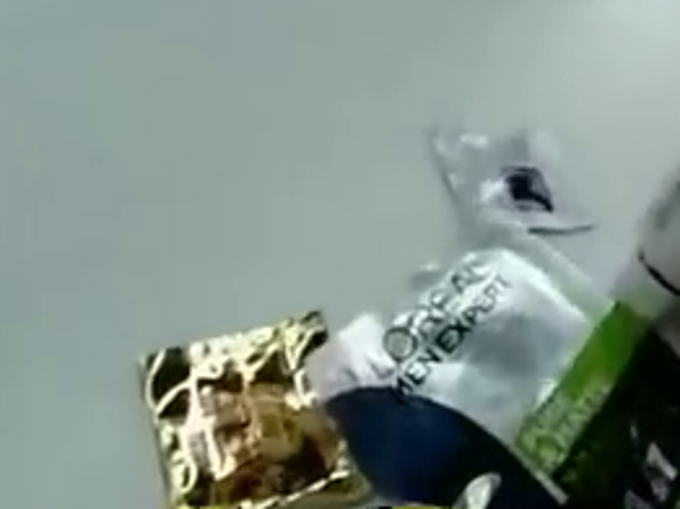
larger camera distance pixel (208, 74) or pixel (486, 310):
pixel (208, 74)
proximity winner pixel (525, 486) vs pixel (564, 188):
pixel (525, 486)
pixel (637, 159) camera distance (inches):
10.0
